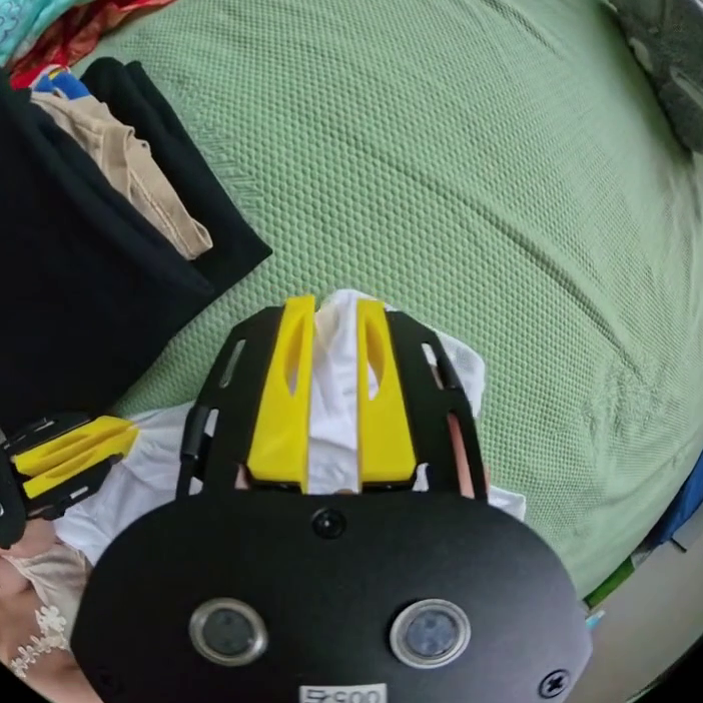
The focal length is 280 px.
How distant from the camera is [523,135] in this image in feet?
0.651

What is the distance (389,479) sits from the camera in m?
0.065

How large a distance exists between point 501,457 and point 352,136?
0.352 metres

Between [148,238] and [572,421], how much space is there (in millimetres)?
450

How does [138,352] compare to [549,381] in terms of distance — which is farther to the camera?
[549,381]

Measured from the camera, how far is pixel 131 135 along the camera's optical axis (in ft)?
0.349

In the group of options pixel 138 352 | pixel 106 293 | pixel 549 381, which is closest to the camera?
pixel 106 293

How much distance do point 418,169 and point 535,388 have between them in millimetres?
246

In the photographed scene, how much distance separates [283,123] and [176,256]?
15.3 cm

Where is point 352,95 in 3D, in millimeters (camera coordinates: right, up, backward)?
(3, 221, -179)

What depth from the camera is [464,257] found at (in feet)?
0.733

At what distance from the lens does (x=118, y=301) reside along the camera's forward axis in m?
0.130

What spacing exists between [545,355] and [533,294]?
0.219 feet

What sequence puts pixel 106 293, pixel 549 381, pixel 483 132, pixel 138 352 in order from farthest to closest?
pixel 549 381 → pixel 483 132 → pixel 138 352 → pixel 106 293

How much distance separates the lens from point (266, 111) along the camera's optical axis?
0.178 metres

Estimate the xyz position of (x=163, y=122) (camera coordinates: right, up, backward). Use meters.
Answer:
(-0.158, 0.185, -0.149)

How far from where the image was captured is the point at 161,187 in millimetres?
128

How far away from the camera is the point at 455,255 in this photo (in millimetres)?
222

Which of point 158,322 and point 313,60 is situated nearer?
point 158,322

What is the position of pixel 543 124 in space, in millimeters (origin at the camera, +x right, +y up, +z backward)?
(216, 236, -197)

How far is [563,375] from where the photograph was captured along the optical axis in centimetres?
26.6

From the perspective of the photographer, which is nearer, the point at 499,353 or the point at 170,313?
the point at 170,313

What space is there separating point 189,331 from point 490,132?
335mm
